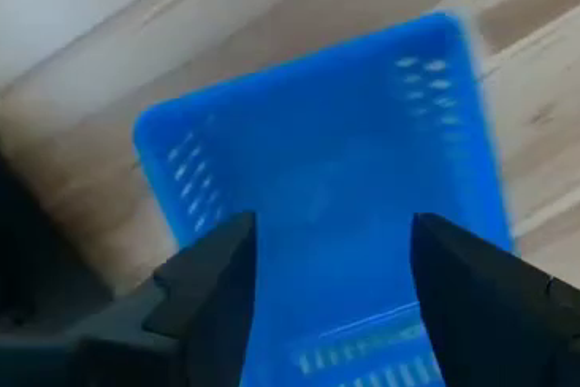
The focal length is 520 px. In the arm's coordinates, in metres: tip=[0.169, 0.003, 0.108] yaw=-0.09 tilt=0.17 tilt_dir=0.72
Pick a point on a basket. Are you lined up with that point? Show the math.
Basket: at (333, 143)
Where the gripper would land: (289, 129)
Gap right in the image ≈ 0.020 m
Gap up in the image ≈ -0.007 m
Image right, in the arm's axes = (cos(yaw), sin(yaw)) = (cos(-0.09), sin(-0.09)) = (0.996, -0.090)
Image up, in the arm's axes = (-sin(yaw), cos(yaw)) = (0.090, 0.996)
Move = gap right · image right + gap up · image up = 0.020 · (0.996, -0.090) + (-0.007) · (0.090, 0.996) = (0.019, -0.009) m
Target = tip + move = (0.169, 0.003) + (0.019, -0.009) = (0.188, -0.006) m
Length of the move = √(0.019² + (-0.009)²) = 0.021 m
Lined up (within 0.02 m)? 0.021 ≥ 0.02, so no
